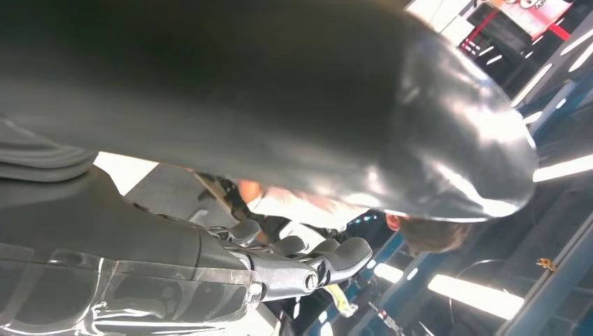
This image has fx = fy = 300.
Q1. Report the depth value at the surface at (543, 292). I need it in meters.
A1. Looks like 1.99 metres.

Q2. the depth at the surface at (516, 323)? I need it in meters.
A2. It's about 2.00 metres away.

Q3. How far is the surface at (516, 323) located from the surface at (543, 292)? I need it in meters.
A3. Just about 0.27 metres.

